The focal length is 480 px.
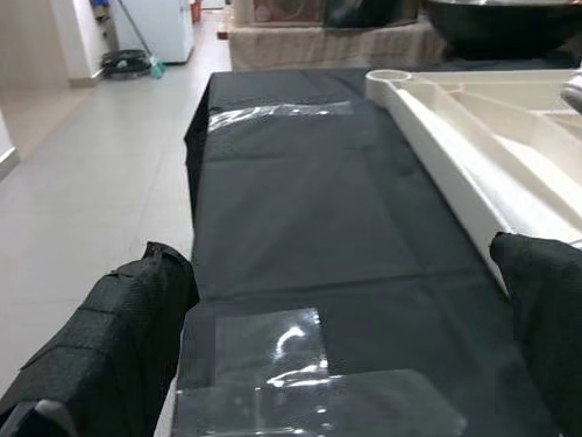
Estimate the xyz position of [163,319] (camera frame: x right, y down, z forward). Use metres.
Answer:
(-0.023, 0.018, 0.088)

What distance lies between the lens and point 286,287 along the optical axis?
0.945 ft

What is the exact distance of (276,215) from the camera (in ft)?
1.19

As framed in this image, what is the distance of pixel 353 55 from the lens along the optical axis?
1227 mm

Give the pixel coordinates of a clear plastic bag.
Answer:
(316, 402)

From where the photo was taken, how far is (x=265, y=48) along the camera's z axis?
1.20 metres

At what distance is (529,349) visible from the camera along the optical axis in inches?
3.46

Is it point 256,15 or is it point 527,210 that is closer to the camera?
point 527,210

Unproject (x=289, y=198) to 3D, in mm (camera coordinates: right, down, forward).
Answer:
(-1, -16, 385)

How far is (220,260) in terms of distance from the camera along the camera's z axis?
1.033 feet

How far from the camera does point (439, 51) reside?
3.975 ft

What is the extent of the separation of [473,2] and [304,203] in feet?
2.43

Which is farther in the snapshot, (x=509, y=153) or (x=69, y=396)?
(x=509, y=153)

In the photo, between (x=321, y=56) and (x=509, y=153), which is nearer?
(x=509, y=153)

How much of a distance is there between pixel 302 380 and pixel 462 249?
0.15 metres

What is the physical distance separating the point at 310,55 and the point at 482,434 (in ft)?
3.75

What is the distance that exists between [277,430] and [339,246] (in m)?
0.14

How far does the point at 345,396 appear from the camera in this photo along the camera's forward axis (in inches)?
8.60
